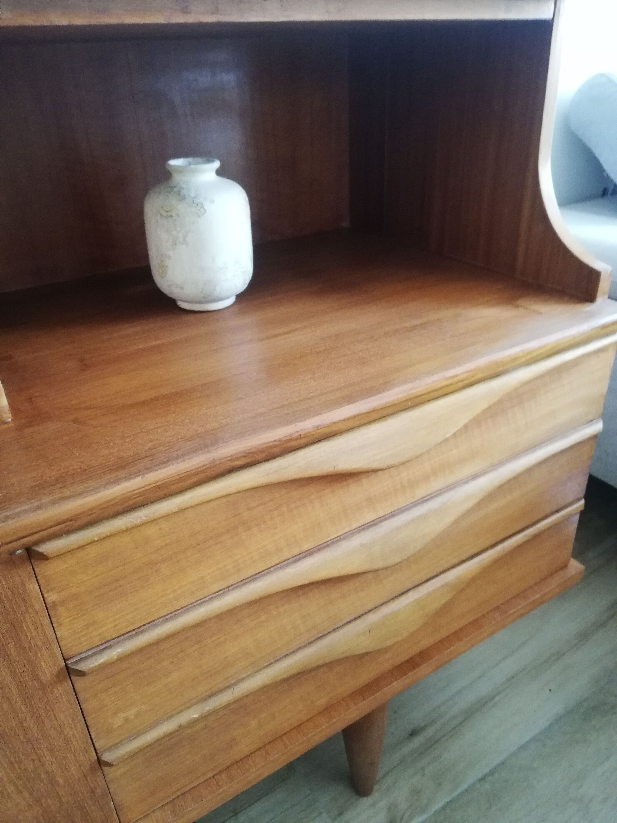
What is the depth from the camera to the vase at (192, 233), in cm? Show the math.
Edge pixels: (198, 157), (198, 310)
True size across the line of sight ≈ 14.3 cm
Size in pixels = 310 - 157 = 153 px
Focal length ≈ 620 px
Depth = focal length · true size / size in pixels = 620 · 14.3 / 153 = 57.9 cm
